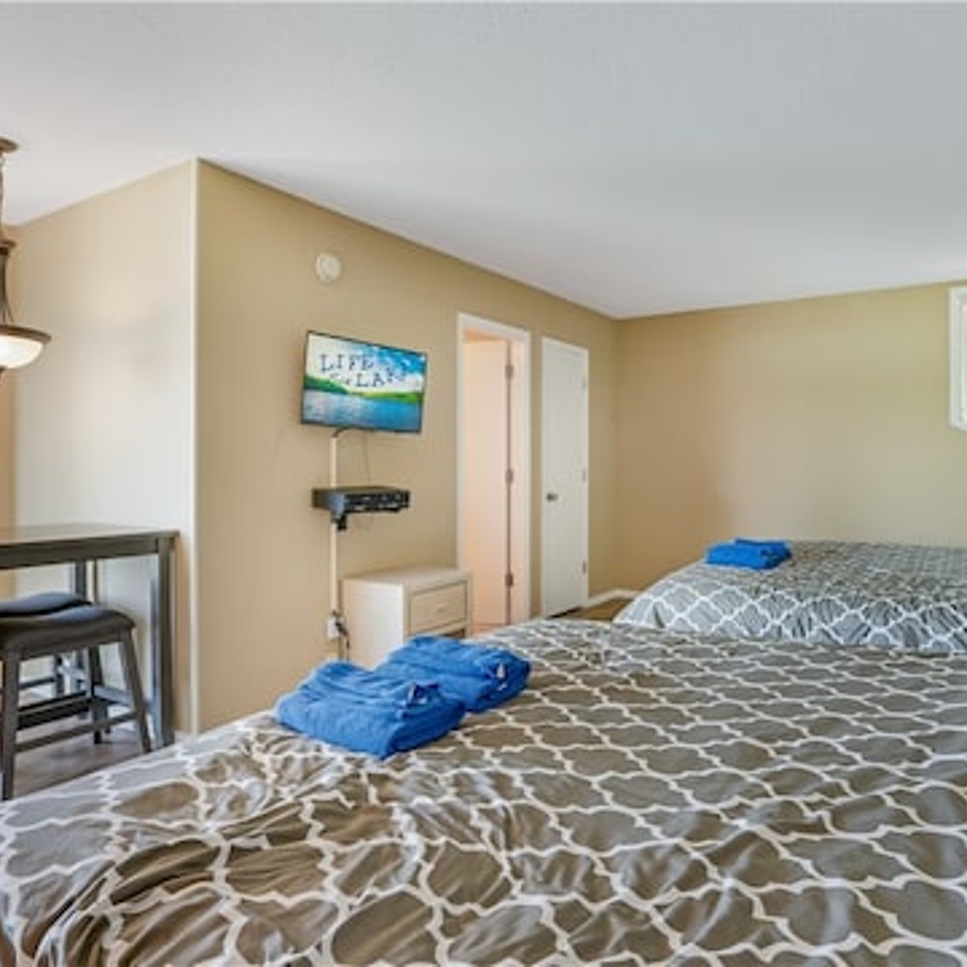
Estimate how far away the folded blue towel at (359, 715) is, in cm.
146.3
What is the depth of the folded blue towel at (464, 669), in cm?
174.3
